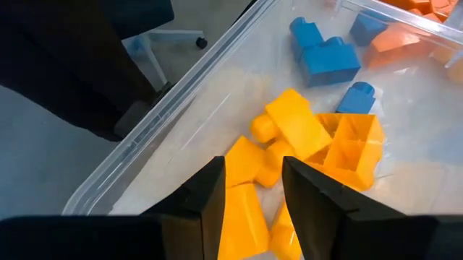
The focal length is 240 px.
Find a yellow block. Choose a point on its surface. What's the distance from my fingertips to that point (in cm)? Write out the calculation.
Where the fingertips would meet: at (253, 168), depth ≈ 10.9 cm
Yellow block: at (244, 154), depth ≈ 25.8 cm
Ahead = object depth - fingertip depth = 25.8 - 10.9 = 14.9 cm
Right of the fingertips ≈ 0.5 cm
Down from the fingertips ≈ 1.0 cm
Distance = √(ahead² + right² + down²) = √(14.9² + 0.5² + 1.0²) = 14.9 cm
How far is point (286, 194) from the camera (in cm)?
9.6
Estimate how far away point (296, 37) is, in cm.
31.9
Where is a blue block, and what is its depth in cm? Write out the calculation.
Pixel: (357, 101)
Edges: (345, 94), (371, 107)
Span in the image = √((371 - 345)² + (107 - 94)²) = 29 px
Actual span ≈ 3.2 cm
Depth = focal length · actual span / span in the image = 240 · 3.2 / 29 = 26.5 cm
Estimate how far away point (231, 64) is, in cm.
35.3
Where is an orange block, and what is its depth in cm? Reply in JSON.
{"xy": [346, 161], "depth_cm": 21.3}
